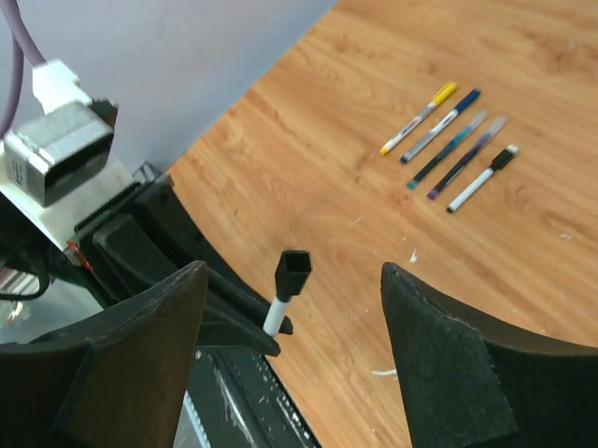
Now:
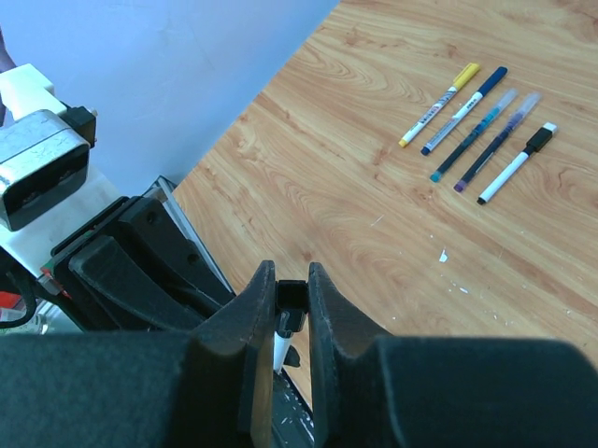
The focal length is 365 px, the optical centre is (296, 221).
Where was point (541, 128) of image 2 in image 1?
[505, 149]
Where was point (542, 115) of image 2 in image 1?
[507, 136]
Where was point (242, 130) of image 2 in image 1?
[231, 124]
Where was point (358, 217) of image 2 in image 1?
[338, 217]
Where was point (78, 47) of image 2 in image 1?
[72, 29]
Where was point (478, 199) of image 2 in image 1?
[447, 208]
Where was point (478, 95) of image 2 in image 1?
[454, 113]
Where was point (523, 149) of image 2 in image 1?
[489, 166]
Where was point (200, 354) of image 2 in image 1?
on the gripper
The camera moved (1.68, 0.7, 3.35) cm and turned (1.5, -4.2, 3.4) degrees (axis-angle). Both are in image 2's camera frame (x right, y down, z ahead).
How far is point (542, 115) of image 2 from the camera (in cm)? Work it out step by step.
Same point in image 1: (507, 136)
Lens distortion: small
With the camera's turn undone = (507, 136) rotated by (-1.5, 4.2, -3.4) degrees = (537, 129)
Disparity in y = 129 − 115 = 14 px
Pixels from centre = 129 − 221 = -92 px
Depth = (focal length × move down − pixels from centre × move ahead) / disparity = (365 × 0.7 − (-92) × 3.35) / 14 = (255.5 − (-308.2)) / 14 = 563.7 / 14 = 40.3 cm
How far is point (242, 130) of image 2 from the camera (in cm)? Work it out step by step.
Same point in image 1: (231, 124)
Lens distortion: small
With the camera's turn undone = (231, 124) rotated by (-1.5, 4.2, -3.4) degrees = (253, 138)
Disparity in x = 253 − 242 = 11 px
Pixels from centre = 253 − 296 = -43 px
Depth = (focal length × move right − pixels from centre × move ahead) / disparity = (365 × 1.68 − (-43) × 3.35) / 11 = (613.2 − (-144.05)) / 11 = 757.25 / 11 = 68.8 cm
